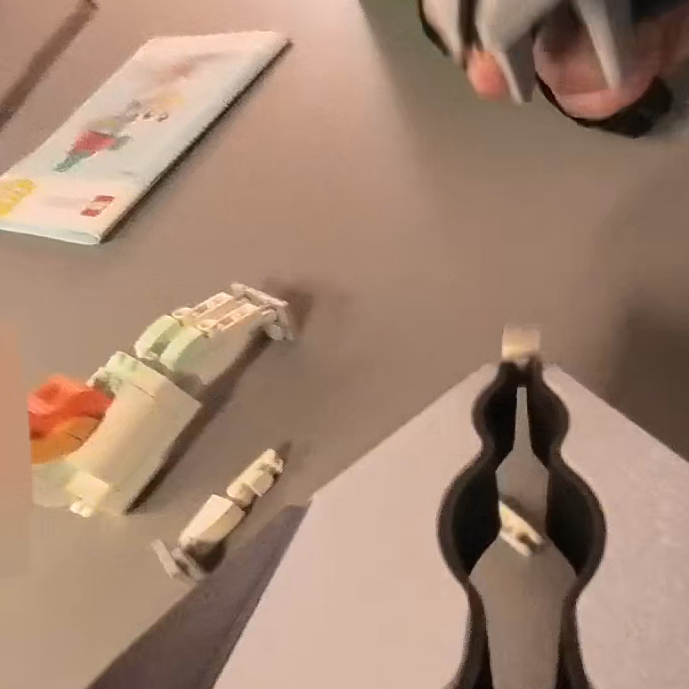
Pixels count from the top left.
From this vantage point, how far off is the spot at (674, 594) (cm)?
7.2 centimeters
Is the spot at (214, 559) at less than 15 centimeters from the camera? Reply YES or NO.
NO
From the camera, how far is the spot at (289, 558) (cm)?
8.9 centimeters
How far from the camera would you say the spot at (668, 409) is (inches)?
8.2 inches
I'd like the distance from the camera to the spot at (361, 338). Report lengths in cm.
29.1 centimeters
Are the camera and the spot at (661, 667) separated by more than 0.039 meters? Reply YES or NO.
YES
